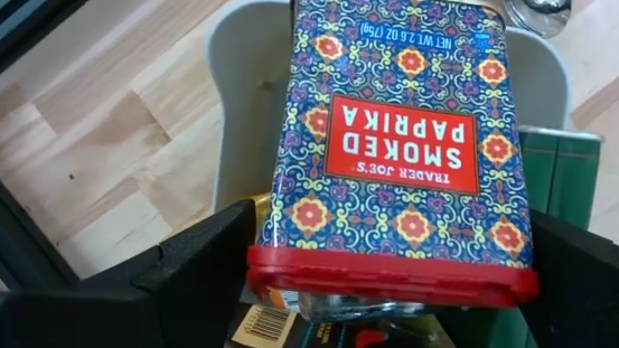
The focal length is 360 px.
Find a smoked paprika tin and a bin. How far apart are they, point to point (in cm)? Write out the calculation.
Smoked paprika tin: pixel (403, 137), depth ≈ 8.6 cm
Bin: pixel (230, 36), depth ≈ 14.2 cm
Offset in the image plane ≈ 7.2 cm
Depth offset = 14.2 - 8.6 = 5.6 cm
Distance = √(offset in the image plane² + depth offset²) = √(7.2² + 5.6²) = 9.1 cm
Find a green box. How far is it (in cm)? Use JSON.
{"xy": [560, 169], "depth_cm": 10.9}
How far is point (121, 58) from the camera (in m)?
0.218
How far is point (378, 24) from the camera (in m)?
0.096
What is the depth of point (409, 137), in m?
0.086
